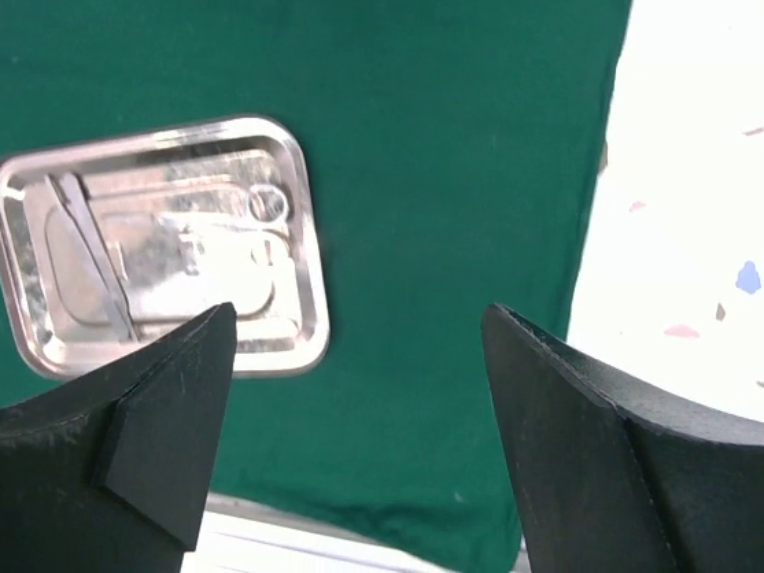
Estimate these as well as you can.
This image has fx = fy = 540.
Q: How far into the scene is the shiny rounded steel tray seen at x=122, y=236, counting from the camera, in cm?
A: The camera is 36.8 cm from the shiny rounded steel tray seen at x=122, y=236.
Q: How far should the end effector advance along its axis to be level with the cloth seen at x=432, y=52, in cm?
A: Roughly 19.5 cm.
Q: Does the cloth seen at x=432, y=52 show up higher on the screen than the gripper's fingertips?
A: Yes.
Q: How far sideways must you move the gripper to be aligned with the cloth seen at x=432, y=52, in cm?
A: Just about 3.9 cm to the right.
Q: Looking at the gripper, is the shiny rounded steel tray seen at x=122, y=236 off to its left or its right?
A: Confirmed: left.
